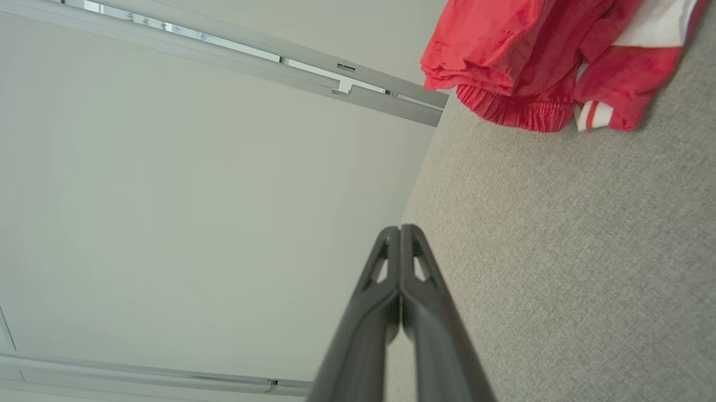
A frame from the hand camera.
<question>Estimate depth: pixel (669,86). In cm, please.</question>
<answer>15.2 cm</answer>
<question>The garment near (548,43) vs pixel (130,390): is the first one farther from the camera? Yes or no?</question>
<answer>no</answer>
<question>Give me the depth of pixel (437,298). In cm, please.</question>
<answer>7.8 cm</answer>
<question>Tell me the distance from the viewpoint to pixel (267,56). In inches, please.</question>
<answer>27.8 in</answer>
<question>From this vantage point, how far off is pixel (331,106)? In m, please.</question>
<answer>0.760 m</answer>
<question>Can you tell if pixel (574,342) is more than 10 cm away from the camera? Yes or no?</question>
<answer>yes</answer>
